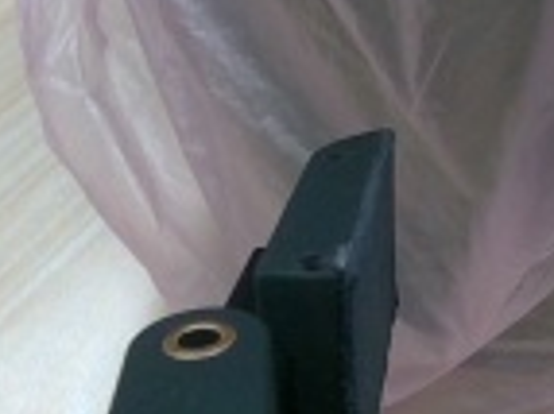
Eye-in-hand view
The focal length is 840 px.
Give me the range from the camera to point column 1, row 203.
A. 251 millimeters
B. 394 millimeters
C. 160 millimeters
A. 251 millimeters
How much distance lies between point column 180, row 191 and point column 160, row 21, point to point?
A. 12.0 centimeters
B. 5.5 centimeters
B. 5.5 centimeters
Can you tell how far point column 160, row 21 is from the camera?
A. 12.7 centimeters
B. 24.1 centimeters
A. 12.7 centimeters
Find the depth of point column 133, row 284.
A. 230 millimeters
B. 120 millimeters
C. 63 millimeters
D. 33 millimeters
A. 230 millimeters
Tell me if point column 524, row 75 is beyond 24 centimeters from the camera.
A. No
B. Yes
A. No
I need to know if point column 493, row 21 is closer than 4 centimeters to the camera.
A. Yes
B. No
B. No
